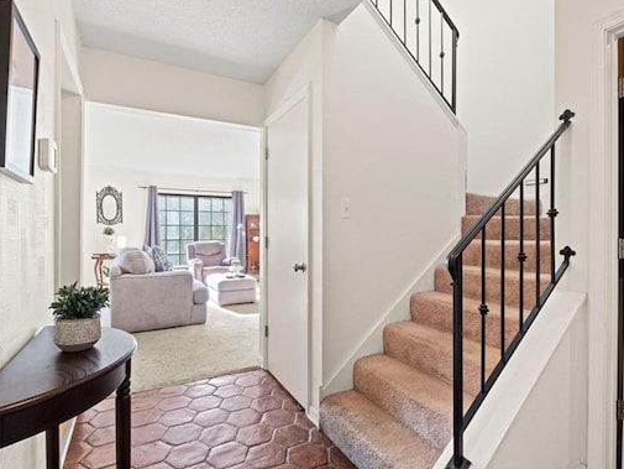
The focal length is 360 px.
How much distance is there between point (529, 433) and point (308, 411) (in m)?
1.35

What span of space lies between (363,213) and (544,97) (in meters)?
2.00

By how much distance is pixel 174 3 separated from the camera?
2.12 meters

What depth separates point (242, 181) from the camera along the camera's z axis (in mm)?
9161

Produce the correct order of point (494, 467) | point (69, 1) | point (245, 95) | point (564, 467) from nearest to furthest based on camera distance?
point (494, 467), point (564, 467), point (69, 1), point (245, 95)

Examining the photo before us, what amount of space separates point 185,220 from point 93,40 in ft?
21.3

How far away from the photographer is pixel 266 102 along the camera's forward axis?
3157mm

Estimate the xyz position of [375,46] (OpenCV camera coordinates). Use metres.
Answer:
(0.43, -1.28, 2.44)

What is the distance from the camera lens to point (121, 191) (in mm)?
8070

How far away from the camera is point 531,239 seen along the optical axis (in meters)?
2.45

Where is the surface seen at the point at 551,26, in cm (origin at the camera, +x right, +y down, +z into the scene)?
(198, -172, 287)

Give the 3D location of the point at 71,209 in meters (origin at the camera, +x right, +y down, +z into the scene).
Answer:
(-1.56, -0.16, 2.45)

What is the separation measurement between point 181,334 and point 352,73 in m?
3.43

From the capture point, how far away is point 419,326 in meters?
2.40

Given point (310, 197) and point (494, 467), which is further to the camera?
point (310, 197)

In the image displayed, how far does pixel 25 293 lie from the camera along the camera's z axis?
129cm

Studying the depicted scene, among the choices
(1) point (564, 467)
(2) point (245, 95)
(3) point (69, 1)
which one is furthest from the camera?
(2) point (245, 95)

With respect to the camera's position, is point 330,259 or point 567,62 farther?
point 330,259

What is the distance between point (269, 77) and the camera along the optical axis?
3057mm

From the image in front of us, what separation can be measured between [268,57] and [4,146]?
6.96ft

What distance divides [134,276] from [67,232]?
2119 millimetres

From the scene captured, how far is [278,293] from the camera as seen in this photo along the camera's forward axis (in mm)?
2915

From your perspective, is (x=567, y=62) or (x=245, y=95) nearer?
(x=567, y=62)
